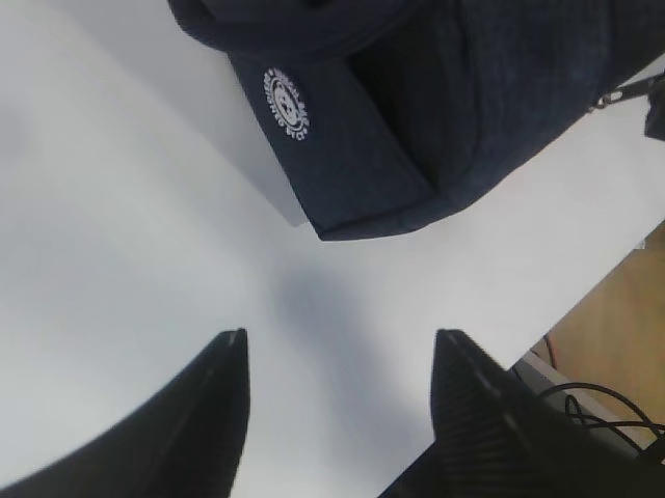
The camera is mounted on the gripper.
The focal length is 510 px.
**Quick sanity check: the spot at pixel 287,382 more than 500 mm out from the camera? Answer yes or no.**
No.

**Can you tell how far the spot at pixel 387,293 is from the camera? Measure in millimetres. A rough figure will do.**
315

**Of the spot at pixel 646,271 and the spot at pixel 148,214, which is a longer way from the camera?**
spot at pixel 646,271

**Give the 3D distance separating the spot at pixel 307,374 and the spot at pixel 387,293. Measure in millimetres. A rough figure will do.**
68

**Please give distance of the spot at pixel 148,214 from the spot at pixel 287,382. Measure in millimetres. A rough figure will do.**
124

